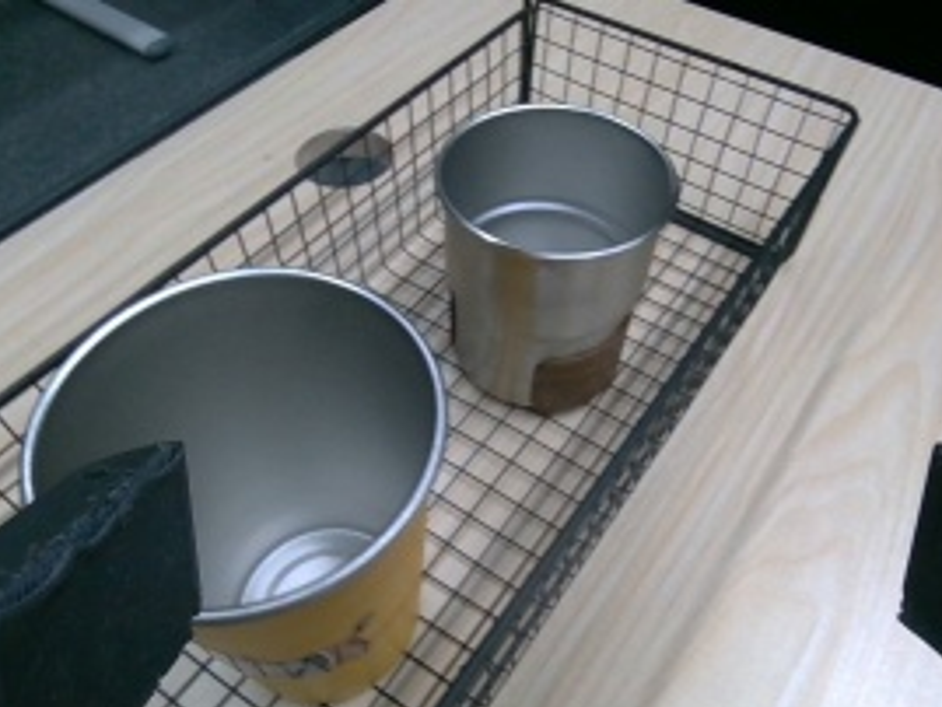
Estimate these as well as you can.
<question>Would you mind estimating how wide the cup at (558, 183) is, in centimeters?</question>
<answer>I'd say 6.6 centimeters.</answer>
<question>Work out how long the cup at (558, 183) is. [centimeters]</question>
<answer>Looks like 10.5 centimeters.</answer>
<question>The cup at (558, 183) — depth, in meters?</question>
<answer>About 0.284 meters.</answer>
